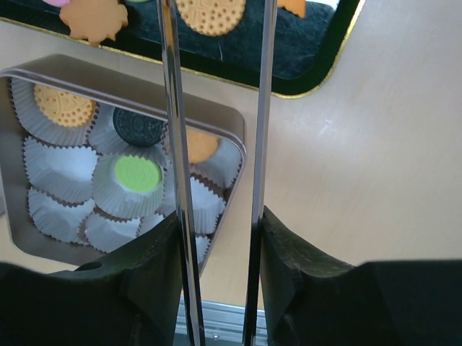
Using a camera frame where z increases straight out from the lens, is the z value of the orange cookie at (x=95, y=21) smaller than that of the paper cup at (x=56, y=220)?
yes
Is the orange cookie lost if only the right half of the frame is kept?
yes
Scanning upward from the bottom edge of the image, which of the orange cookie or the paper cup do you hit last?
the orange cookie
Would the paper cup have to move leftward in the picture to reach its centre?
no
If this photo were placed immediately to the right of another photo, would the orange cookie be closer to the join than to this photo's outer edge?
yes
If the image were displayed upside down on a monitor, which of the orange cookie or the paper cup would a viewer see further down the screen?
the orange cookie
